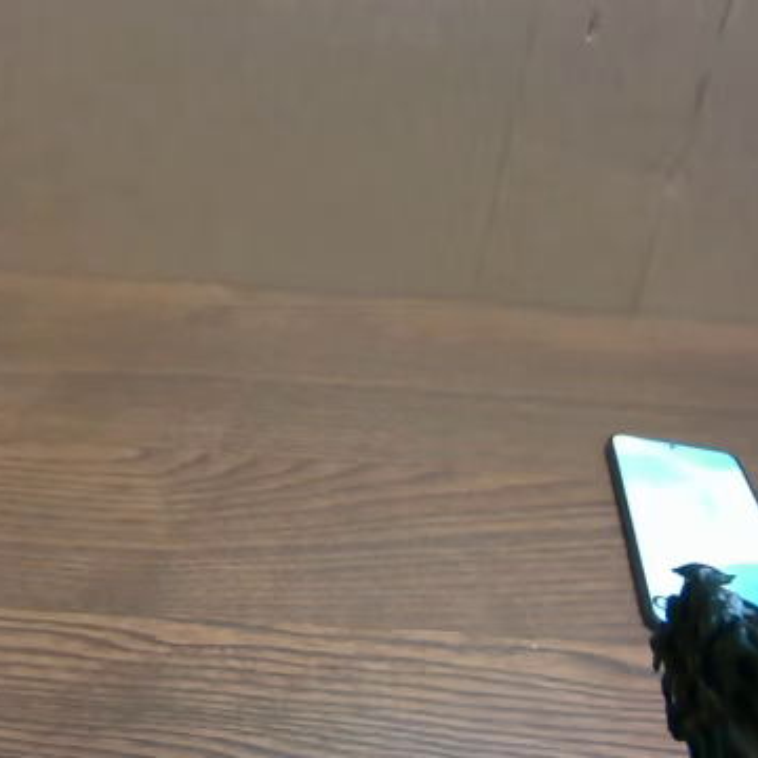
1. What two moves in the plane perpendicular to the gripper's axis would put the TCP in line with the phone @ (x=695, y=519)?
8.4 inches right, 6.0 inches down
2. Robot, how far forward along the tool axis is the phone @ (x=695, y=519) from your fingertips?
8.7 inches
